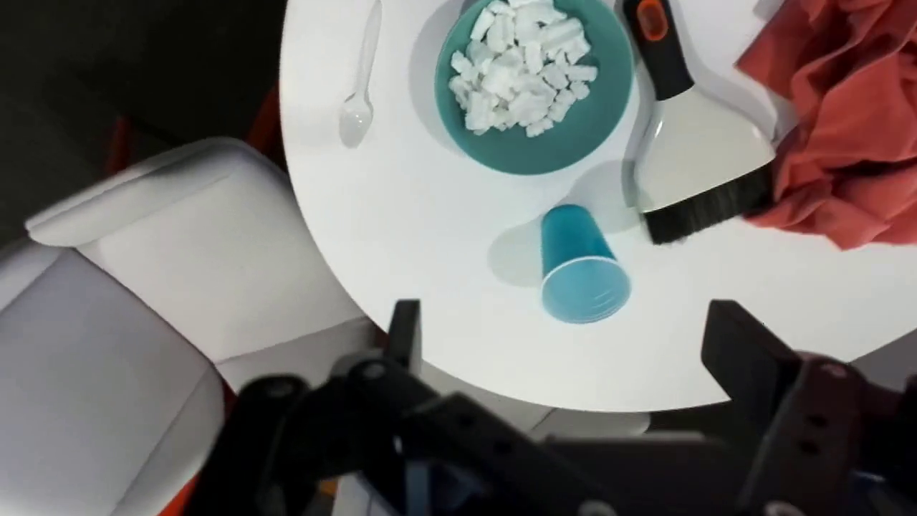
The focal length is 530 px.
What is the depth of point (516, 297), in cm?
71.0
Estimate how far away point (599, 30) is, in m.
0.466
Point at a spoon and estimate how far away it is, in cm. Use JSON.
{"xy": [358, 106], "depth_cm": 53.4}
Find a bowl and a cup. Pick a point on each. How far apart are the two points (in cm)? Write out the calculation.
Bowl: at (517, 155), depth ≈ 52.3 cm
Cup: at (587, 282), depth ≈ 55.2 cm
Offset in the image plane ≈ 14.9 cm
Depth offset = 55.2 − 52.3 = 2.9 cm
Distance = √(offset in the image plane² + depth offset²) = √(14.9² + 2.9²) = 15.2 cm
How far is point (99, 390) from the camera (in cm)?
99.2
